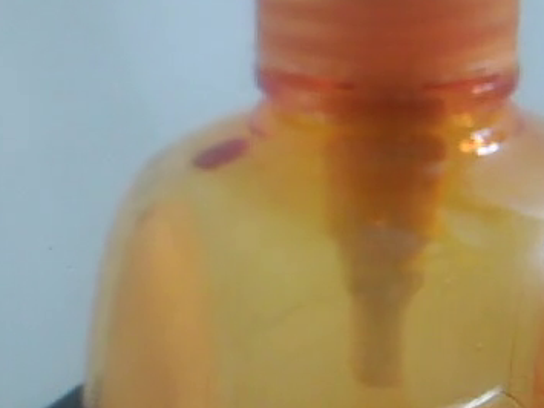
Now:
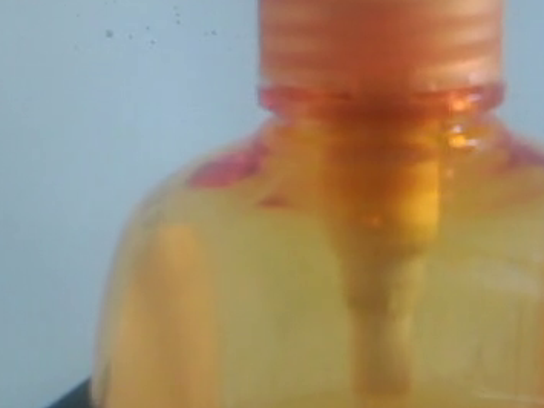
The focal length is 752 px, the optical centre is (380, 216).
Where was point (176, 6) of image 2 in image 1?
out of view
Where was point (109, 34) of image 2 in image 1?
out of view
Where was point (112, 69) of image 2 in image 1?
out of view
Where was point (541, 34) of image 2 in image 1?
out of view
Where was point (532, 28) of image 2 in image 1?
out of view
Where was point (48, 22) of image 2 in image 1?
out of view
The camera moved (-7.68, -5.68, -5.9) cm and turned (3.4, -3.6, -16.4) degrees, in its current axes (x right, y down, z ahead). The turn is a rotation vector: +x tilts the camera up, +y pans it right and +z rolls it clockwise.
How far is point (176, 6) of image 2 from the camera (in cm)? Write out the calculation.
In image 1: out of view, so can't triangulate
Depth by eye ≈ 44.2 cm
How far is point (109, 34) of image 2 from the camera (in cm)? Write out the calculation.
In image 1: out of view, so can't triangulate
Depth by eye ≈ 44.4 cm
